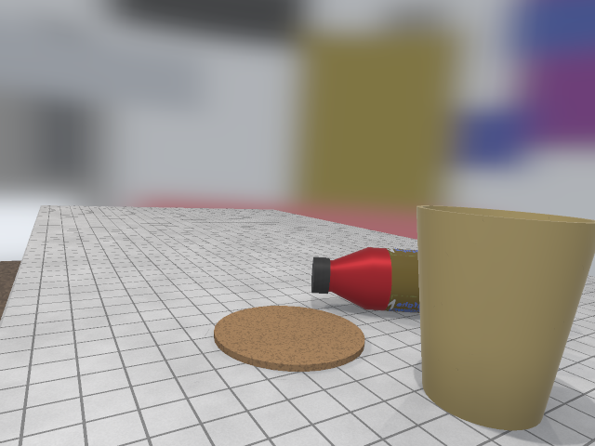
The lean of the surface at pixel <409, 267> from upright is 38 deg.
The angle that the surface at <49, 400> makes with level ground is 0 deg.
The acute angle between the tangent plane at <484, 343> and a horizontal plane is 83 deg.
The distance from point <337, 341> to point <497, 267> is 5 inches.
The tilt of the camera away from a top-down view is 84 deg.
